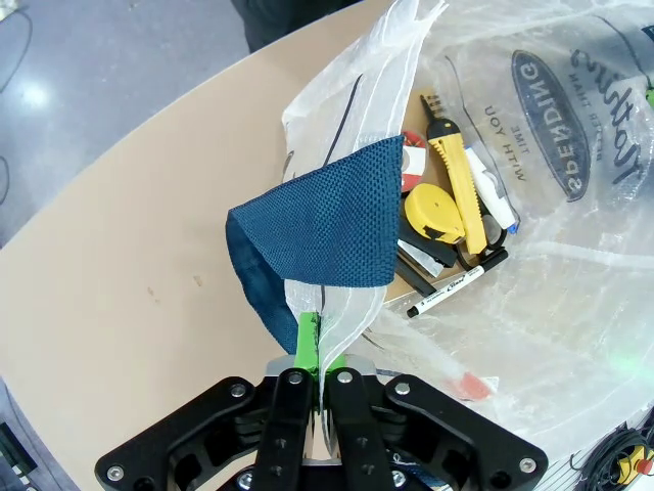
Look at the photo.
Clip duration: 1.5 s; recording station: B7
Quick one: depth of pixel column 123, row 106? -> 125.4 cm
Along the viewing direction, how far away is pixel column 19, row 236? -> 37.3 cm
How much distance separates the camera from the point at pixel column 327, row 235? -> 11.8 cm
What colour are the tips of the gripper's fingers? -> Bright green
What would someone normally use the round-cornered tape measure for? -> Measuring lengths
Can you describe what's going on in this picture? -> A black gripper with green fingertips is holding the edge of a translucent plastic bag on a light tan table. A blue textured cloth is draped over the bag's edge, and a yellow tape measure, a utility knife and a marker are among the items beside it. A grey floor and some dark cables are visible beyond the table.
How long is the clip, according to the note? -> The note gives the clip duration as 1.5 s.
